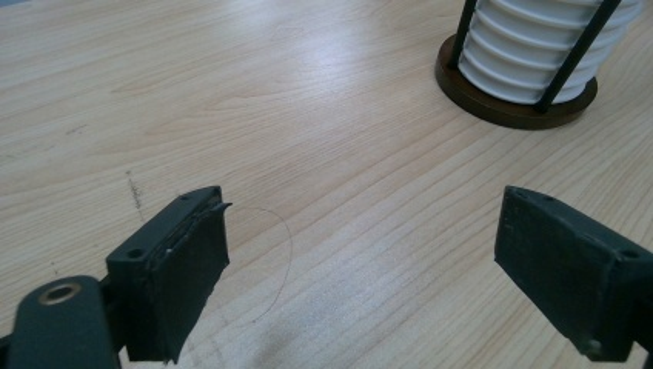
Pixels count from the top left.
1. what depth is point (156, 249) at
Approximately 6.5 centimetres.
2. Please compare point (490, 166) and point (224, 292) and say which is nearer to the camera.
Point (224, 292).
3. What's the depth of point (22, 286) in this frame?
Approximately 15.2 centimetres.
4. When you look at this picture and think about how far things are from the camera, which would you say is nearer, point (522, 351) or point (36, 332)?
Point (36, 332).
